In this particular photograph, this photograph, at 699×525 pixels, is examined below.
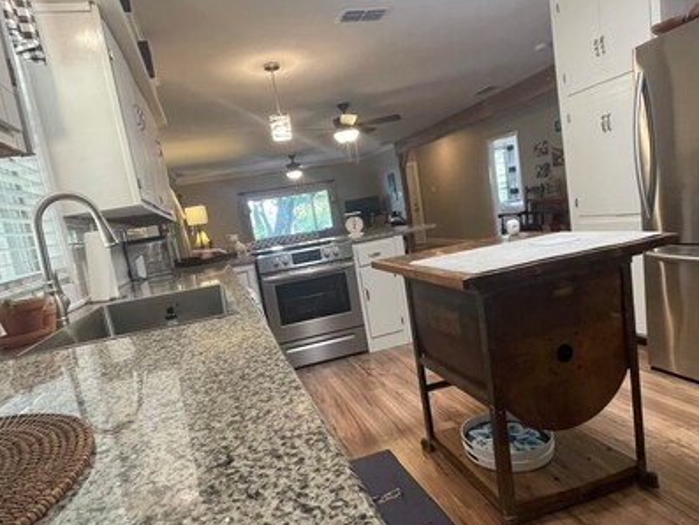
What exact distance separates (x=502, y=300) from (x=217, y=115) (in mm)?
4495

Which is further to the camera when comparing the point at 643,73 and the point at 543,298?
the point at 643,73

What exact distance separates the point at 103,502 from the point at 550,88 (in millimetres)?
5854

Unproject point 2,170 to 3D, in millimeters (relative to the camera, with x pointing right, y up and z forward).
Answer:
(-1322, 347, 1696)

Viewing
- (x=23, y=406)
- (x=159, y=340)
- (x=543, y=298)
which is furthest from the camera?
(x=543, y=298)

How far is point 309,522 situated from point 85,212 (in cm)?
229

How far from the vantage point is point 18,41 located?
1601mm

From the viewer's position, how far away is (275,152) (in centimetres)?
799

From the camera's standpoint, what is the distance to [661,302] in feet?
8.00

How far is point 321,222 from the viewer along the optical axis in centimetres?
1091

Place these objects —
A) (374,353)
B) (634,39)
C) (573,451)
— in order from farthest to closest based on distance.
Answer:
(374,353)
(634,39)
(573,451)

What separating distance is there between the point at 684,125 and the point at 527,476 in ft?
5.74

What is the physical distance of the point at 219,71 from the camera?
3.72 m

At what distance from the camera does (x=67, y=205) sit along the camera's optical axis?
6.69 ft

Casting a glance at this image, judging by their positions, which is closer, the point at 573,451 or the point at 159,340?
the point at 159,340

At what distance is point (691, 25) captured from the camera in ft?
6.83

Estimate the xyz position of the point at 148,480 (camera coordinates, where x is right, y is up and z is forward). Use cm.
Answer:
(-21, -23, 45)

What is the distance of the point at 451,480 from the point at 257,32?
294 cm

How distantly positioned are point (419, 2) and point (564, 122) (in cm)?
125

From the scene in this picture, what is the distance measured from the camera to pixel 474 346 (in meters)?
1.50

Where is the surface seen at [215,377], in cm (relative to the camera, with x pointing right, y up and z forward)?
(-23, -20, 75)

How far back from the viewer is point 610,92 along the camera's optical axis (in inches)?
111

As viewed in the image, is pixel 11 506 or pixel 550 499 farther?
pixel 550 499
